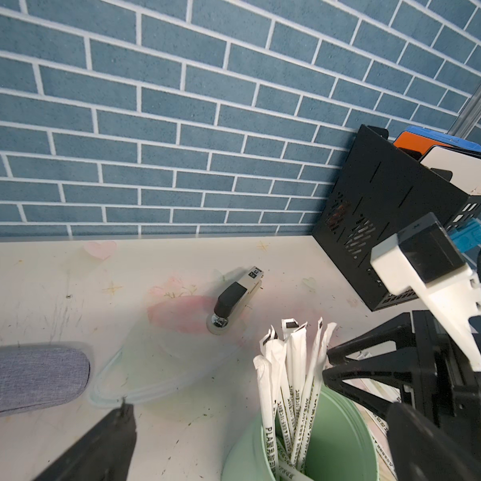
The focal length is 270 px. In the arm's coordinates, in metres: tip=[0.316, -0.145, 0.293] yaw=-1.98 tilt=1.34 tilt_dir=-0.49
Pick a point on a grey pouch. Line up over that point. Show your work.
Grey pouch: at (2, 381)
Spot straight below the gripper: below the image
Gap right in the image ≈ -0.214 m
Gap up in the image ≈ 0.104 m
Image right, in the arm's axes = (cos(yaw), sin(yaw)) = (cos(-1.98), sin(-1.98)) = (-0.398, -0.917)
Image up, in the arm's axes = (-sin(yaw), cos(yaw)) = (0.917, -0.398)
Move = gap right * image right + gap up * image up = -0.214 * (-0.398, -0.917) + 0.104 * (0.917, -0.398) = (0.181, 0.155) m
Goal = tip + move = (0.316, -0.145) + (0.181, 0.155) = (0.497, 0.010) m
Distance to move = sqrt(0.181^2 + 0.155^2) = 0.238 m
Lined up already (within 0.02 m)? 0.238 >= 0.02, so no
